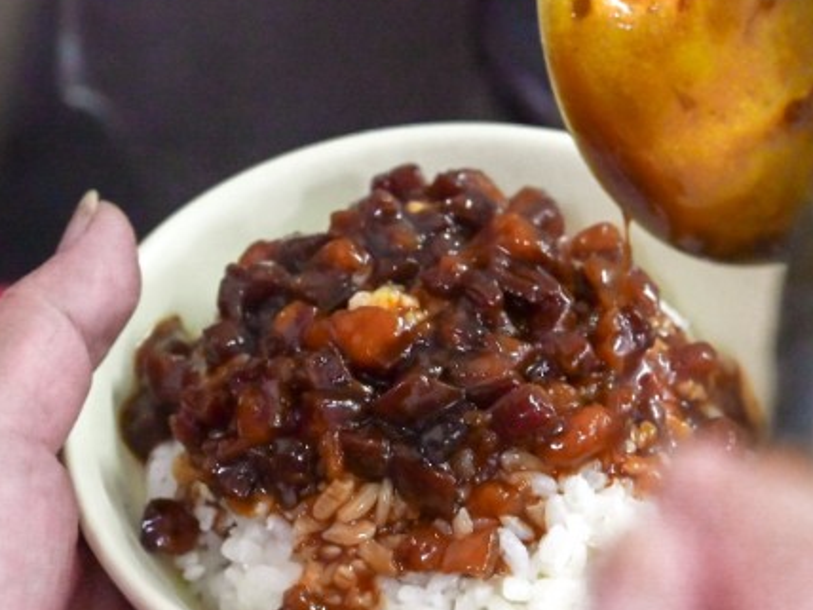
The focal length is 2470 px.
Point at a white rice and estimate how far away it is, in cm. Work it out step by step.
Location: (422, 599)
Opposite edges: (170, 561), (582, 586)
Size in pixels = √((582 − 170)² + (586 − 561)²) = 413 px
Real size ≈ 6.1 cm
Distance = focal length × real size ÷ size in pixels = 2470 × 6.1 ÷ 413 = 36.5 cm
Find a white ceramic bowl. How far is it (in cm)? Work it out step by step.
Location: (302, 209)
Opposite edges: (133, 597), (612, 202)
Size in pixels = √((612 − 133)² + (597 − 202)²) = 621 px
Real size ≈ 9.9 cm
Distance = focal length × real size ÷ size in pixels = 2470 × 9.9 ÷ 621 = 39.4 cm
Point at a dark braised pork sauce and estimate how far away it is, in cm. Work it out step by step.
Location: (418, 390)
Opposite edges: (145, 512), (661, 310)
Size in pixels = √((661 − 145)² + (512 − 310)²) = 554 px
Real size ≈ 8.2 cm
Distance = focal length × real size ÷ size in pixels = 2470 × 8.2 ÷ 554 = 36.6 cm
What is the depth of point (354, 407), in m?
0.359
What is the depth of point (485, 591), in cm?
36.0
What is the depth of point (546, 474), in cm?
36.3
